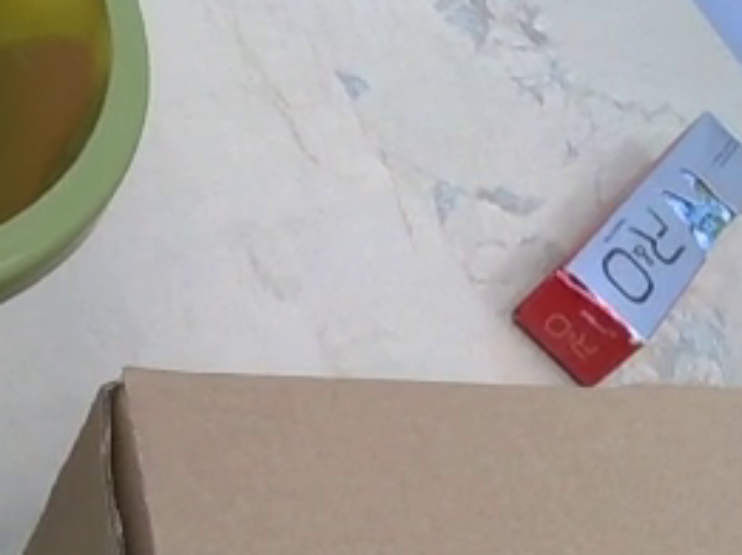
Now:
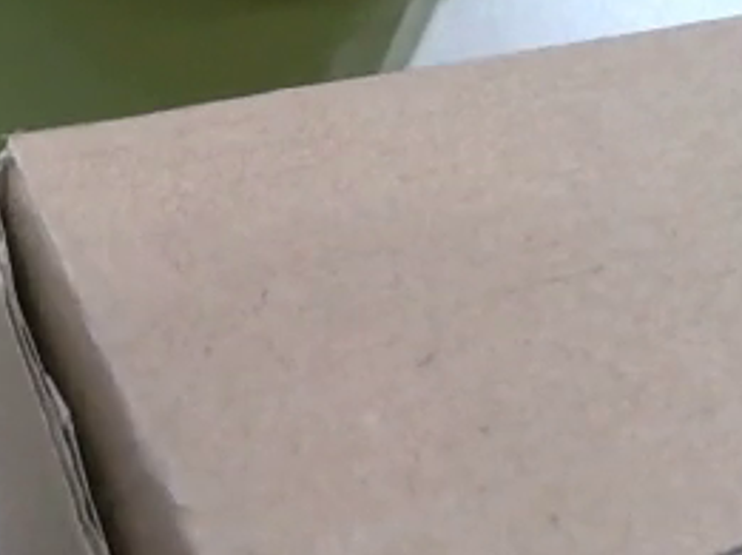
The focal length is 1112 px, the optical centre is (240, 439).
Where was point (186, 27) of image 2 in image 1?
out of view
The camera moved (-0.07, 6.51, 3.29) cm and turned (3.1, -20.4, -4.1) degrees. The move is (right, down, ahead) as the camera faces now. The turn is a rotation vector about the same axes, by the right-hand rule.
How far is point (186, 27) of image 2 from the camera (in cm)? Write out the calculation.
In image 1: out of view, so can't triangulate
Estimated depth ≈ 18.1 cm
